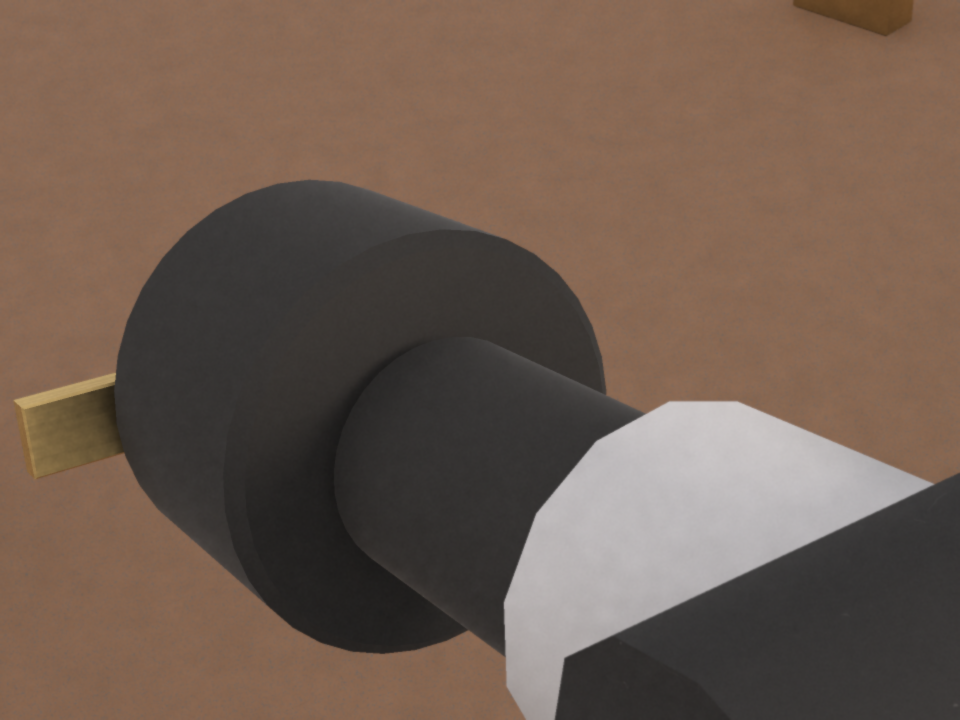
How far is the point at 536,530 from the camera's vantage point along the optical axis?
23.3cm

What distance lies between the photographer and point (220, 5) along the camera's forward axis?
10.853ft

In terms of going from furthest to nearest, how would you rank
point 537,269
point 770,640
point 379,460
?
point 537,269 → point 379,460 → point 770,640

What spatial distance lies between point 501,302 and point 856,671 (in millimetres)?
154

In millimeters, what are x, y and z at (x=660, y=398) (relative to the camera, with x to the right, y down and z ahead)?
(243, 52, 2189)

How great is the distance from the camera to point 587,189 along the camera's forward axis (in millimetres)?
2634

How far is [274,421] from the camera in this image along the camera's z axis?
28.8 centimetres

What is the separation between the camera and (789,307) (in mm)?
2335

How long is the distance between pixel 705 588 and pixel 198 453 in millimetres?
122

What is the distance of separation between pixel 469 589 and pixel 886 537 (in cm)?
8.9

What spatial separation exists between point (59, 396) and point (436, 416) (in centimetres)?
9.5

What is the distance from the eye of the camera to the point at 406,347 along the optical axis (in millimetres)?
299

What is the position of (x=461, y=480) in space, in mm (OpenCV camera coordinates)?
(-3, 19, 262)

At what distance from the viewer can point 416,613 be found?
1.038ft

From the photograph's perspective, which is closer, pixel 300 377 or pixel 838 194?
pixel 300 377

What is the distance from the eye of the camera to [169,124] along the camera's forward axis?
2912 mm

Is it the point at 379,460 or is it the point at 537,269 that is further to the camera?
the point at 537,269

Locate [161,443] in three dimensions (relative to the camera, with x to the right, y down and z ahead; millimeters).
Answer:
(-61, 16, 313)

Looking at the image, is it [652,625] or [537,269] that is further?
[537,269]

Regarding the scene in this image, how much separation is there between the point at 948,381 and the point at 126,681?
3.705 ft

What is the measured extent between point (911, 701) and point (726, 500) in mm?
58

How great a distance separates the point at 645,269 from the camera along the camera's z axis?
2.44 metres

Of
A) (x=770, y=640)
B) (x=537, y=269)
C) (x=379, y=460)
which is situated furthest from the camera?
(x=537, y=269)
